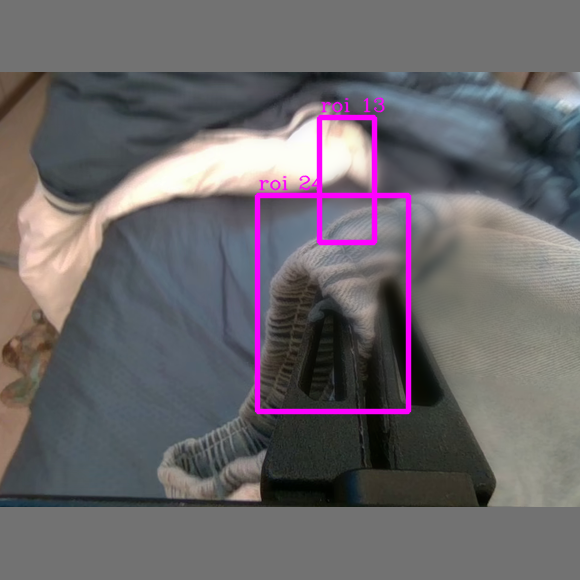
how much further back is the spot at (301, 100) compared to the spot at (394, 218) 57.4 cm
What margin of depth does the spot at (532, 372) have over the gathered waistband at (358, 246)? 5.8 cm
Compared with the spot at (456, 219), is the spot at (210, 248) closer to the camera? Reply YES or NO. NO
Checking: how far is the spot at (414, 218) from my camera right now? 13.2 cm
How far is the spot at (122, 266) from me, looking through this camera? 54.5 cm
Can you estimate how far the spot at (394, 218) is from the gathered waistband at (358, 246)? 2.0 cm
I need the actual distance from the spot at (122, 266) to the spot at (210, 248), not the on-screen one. 12.0 cm
